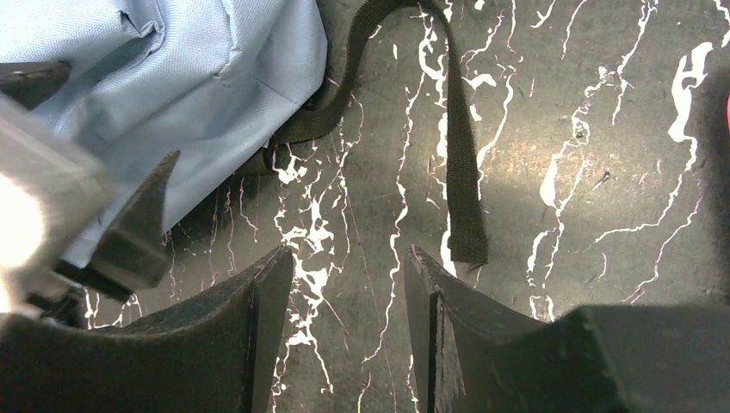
With respect to the fingers, the black strap located at (310,124) is located on the left.
The forward offset of the black strap located at (310,124) from the gripper's fingertips along the gripper's pointing direction is fourteen centimetres.
From the end effector fingertips to the bag located at (199,72) it is twelve centimetres.
